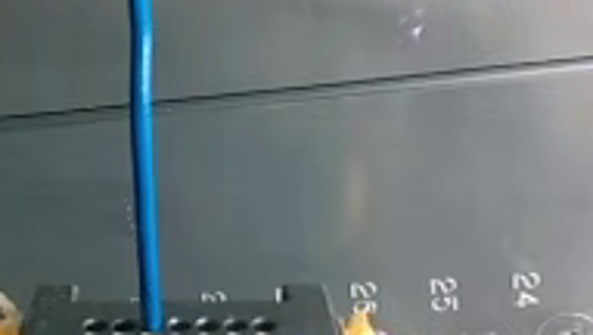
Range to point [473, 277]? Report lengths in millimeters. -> ~249 mm
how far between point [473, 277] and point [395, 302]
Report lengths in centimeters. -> ~2.0 cm
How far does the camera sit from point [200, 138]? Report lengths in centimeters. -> ~24.5 cm
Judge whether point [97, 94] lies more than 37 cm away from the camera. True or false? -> false
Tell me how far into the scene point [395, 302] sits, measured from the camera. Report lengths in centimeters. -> ~25.0 cm
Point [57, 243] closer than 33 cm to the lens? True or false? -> true
